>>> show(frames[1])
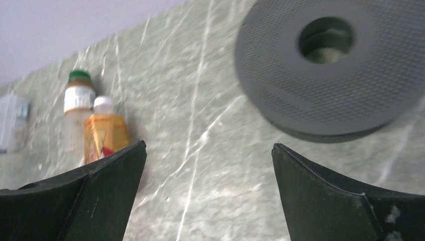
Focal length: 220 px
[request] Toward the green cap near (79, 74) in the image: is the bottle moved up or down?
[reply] Up.
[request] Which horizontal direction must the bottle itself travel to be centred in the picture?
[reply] Right.
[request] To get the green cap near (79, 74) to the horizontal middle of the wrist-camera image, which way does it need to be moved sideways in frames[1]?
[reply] Right.
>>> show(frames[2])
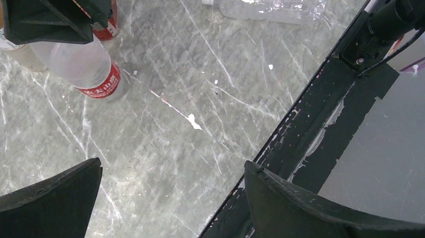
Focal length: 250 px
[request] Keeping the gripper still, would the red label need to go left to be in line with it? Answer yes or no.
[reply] No.
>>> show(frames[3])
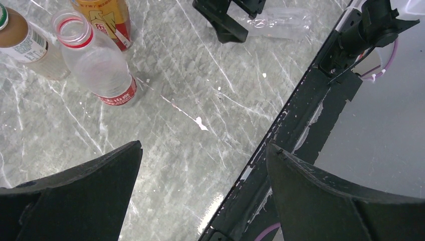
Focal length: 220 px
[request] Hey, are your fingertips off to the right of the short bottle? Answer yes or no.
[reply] Yes.
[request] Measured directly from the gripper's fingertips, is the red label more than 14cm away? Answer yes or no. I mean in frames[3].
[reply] Yes.
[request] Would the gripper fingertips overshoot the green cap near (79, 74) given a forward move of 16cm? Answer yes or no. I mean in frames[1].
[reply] No.
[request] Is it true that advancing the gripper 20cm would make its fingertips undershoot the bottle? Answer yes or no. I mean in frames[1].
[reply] No.
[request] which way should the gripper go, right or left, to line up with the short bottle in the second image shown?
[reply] Left.
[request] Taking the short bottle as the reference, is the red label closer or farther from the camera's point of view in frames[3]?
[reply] Farther.
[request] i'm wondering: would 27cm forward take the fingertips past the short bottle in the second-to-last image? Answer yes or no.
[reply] Yes.
